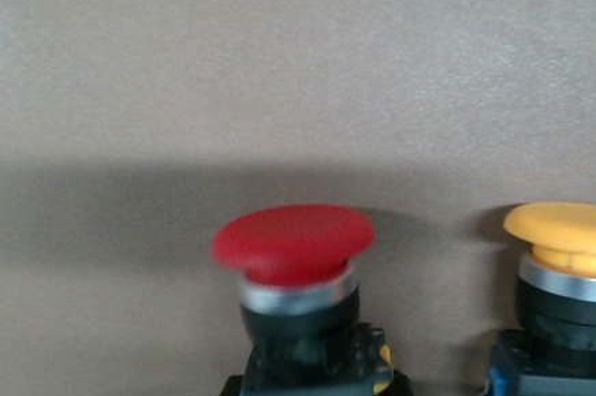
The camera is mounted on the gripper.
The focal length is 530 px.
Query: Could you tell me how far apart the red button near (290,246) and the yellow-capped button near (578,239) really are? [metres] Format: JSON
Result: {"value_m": 0.063}
